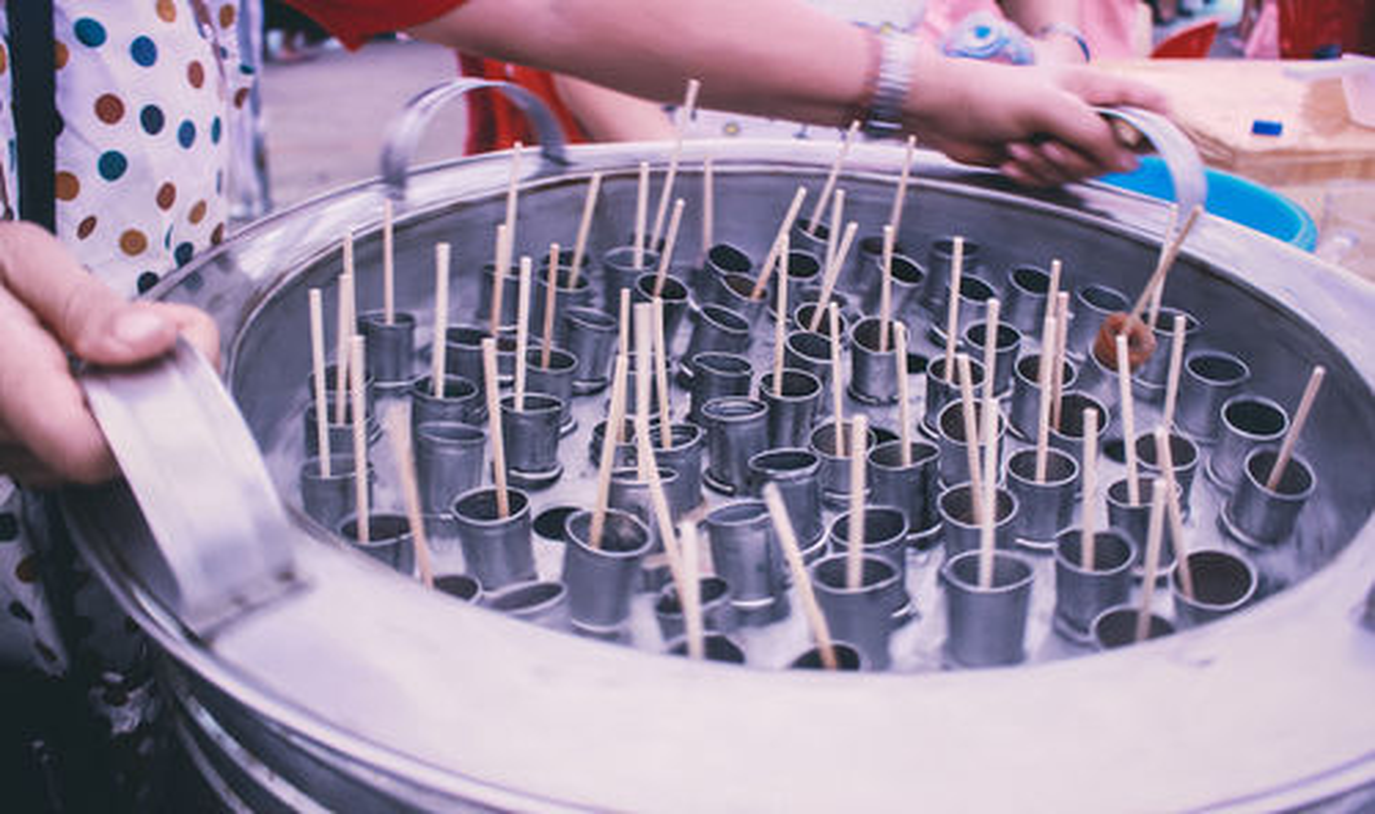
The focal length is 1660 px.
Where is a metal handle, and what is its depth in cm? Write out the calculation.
Location: (193, 488)
Edges: (144, 367), (243, 611)
Apparent size = sqrt((243 - 144)^2 + (611 - 367)^2) = 263 px
True size: about 11.0 cm
Distance from the camera = focal length * true size / apparent size = 1660 * 11.0 / 263 = 69.4 cm
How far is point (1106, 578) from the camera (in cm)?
80.1
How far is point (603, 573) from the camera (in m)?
0.795
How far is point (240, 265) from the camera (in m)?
0.932
